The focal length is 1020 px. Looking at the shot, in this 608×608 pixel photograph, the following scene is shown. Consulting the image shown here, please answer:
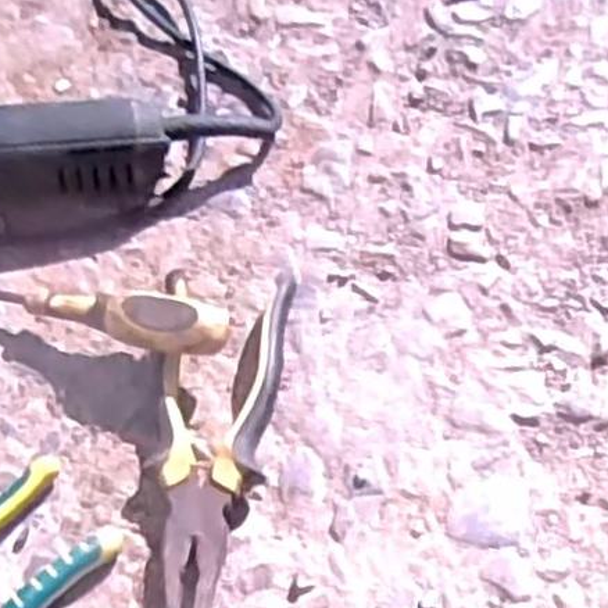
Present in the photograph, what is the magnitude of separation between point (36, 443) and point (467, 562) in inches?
9.40

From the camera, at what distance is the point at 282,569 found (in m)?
0.528

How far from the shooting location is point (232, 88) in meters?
0.697

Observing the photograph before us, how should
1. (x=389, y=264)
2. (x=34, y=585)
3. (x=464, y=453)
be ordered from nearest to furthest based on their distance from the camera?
(x=34, y=585)
(x=464, y=453)
(x=389, y=264)

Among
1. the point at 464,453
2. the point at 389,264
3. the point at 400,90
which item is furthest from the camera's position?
the point at 400,90

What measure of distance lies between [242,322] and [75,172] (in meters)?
0.137

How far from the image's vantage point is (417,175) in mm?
663

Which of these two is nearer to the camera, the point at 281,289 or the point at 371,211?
the point at 281,289

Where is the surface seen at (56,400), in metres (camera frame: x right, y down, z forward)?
(-0.140, 0.054, 0.574)

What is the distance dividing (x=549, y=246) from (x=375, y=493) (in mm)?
203

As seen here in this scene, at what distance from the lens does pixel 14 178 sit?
1.993ft

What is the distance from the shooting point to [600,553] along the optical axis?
54.2 cm

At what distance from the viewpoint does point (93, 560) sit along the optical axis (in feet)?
1.679

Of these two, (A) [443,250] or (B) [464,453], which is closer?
(B) [464,453]

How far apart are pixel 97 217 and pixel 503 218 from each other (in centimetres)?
25.6

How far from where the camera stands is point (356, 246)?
0.634 metres

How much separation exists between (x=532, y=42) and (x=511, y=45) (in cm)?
1.5

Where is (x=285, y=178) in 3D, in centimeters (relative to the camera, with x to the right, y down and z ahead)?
(-1.2, -8.2, 66.1)

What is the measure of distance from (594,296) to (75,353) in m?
0.314

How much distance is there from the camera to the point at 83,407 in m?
0.573

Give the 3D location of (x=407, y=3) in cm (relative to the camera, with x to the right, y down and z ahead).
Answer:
(7.7, -22.3, 74.9)

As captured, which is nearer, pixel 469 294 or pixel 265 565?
pixel 265 565

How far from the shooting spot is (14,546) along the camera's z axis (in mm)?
521
